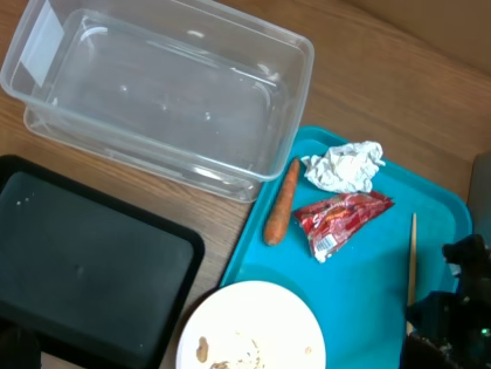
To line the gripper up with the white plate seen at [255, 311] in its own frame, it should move 0.042 m right and 0.245 m down.
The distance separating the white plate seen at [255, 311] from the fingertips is 0.389 m.
